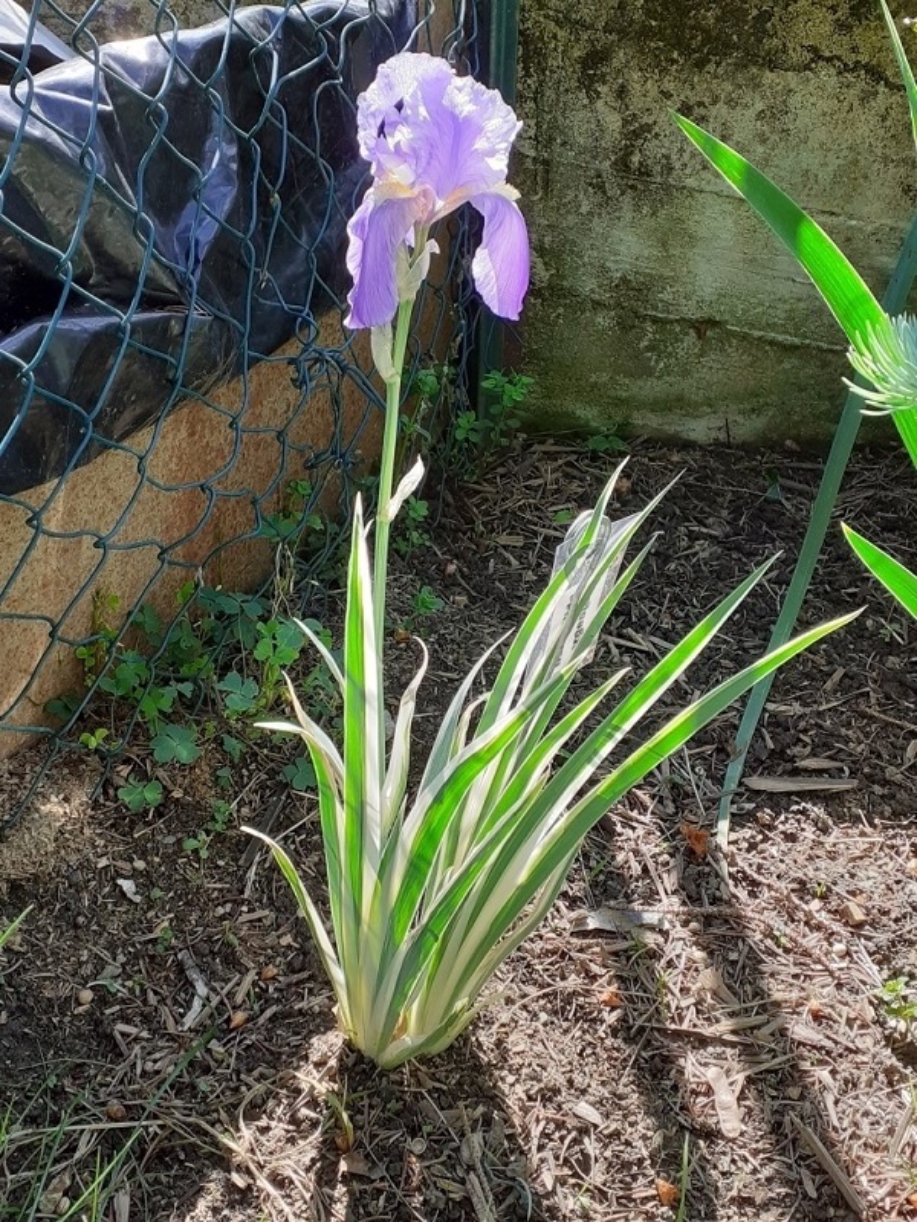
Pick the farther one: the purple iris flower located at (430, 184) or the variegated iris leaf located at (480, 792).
I'd go with the variegated iris leaf.

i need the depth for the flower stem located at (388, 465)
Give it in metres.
Maybe 0.874 metres.

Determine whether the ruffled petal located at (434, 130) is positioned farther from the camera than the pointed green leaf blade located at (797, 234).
no

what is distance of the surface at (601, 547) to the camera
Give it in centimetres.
I'd say 102.8 centimetres.

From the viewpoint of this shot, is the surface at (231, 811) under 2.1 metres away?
yes

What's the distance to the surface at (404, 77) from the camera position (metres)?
Its depth is about 0.826 metres.

